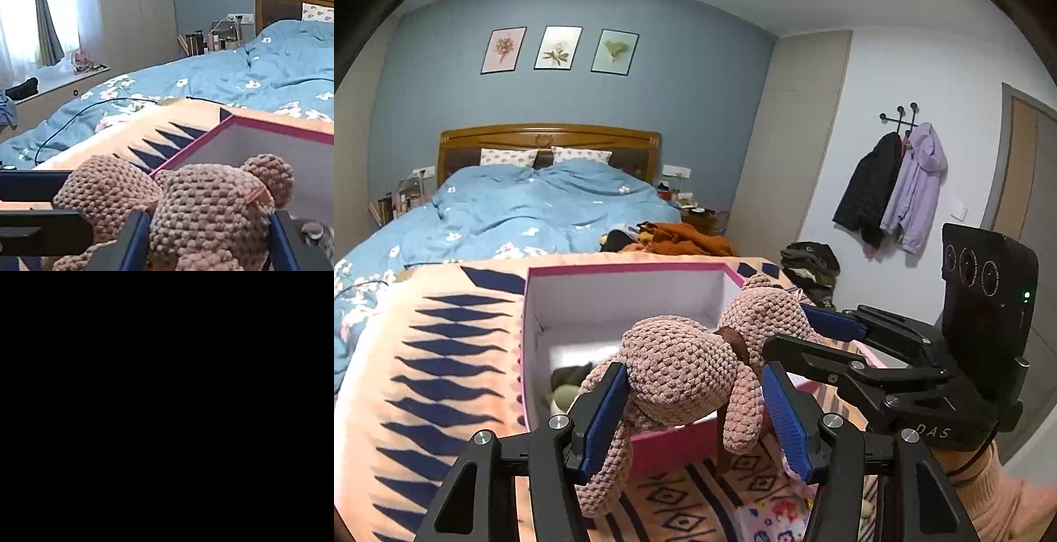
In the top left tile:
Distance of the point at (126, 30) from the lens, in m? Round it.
2.60 m
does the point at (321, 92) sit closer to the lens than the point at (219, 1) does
Yes
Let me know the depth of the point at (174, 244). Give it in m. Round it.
0.10 m
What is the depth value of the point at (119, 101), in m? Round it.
1.19 m
